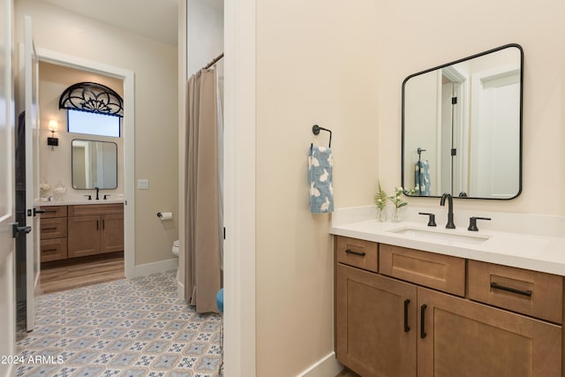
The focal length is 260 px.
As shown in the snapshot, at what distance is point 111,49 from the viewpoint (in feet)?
9.99

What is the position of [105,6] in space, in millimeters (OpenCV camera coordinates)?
(-1839, -1890, 2725)

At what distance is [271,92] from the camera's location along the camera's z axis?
1283 mm

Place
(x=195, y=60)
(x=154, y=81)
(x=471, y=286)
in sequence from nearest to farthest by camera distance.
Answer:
(x=471, y=286) < (x=195, y=60) < (x=154, y=81)

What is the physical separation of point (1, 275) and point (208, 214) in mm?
1195

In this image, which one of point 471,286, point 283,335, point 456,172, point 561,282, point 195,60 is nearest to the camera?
point 561,282

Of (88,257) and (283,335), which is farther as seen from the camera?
(88,257)

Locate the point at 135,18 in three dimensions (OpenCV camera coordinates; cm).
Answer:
(-164, -189, 292)

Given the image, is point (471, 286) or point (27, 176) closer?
point (471, 286)

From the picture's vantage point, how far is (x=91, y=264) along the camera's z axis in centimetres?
368

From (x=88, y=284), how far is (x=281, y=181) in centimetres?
291

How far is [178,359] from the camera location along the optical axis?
169 centimetres

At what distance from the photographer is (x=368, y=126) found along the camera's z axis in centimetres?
188

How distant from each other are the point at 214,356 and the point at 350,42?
2.24 meters

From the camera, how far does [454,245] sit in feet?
3.66

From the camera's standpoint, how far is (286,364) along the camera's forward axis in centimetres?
135

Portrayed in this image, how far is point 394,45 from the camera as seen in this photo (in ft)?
6.21

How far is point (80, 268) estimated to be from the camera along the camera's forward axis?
3479 millimetres

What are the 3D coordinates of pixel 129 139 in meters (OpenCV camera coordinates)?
(-1.82, -0.58, 3.11)

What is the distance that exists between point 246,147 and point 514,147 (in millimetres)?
1434

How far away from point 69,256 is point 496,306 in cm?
448

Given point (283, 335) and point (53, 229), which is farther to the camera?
point (53, 229)

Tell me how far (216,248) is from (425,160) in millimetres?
1702
